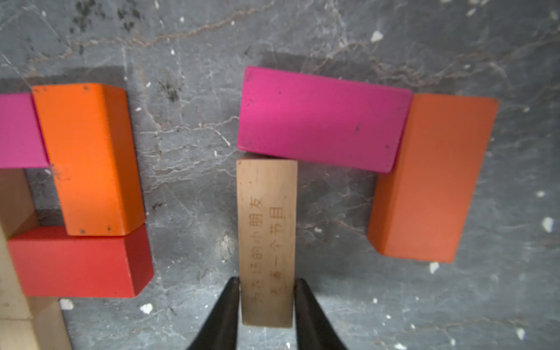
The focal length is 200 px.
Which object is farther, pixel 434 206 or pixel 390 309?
pixel 390 309

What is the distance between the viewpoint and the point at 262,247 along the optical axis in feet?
0.28

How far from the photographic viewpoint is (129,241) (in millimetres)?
92

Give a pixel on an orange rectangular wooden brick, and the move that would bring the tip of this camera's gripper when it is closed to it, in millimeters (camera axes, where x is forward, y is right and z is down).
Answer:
(430, 178), offset (-18, 63, -49)

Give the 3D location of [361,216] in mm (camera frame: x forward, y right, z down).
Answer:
(95, 44, 18)

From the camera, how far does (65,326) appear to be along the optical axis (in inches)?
4.74

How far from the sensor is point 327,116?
7.3 cm

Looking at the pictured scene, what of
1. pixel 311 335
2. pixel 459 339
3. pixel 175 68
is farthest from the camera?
pixel 459 339

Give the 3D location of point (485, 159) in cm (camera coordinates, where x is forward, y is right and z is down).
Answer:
(8.7, 9.6, -0.6)

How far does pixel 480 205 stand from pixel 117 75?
0.581 feet

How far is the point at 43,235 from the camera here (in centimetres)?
9.5

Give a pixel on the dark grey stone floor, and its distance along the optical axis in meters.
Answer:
(333, 33), 0.081 meters

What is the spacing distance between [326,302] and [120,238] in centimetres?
10.7

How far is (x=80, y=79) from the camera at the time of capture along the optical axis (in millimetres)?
90

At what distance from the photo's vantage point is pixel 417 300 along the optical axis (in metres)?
0.10

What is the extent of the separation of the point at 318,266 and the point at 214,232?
0.06m

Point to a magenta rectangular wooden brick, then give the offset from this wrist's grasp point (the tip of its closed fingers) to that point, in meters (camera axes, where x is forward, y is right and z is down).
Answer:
(321, 121), offset (-0.022, 0.019, -0.070)

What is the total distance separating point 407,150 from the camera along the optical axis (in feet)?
0.24

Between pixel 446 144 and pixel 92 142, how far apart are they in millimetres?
139

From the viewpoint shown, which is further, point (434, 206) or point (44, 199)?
point (44, 199)
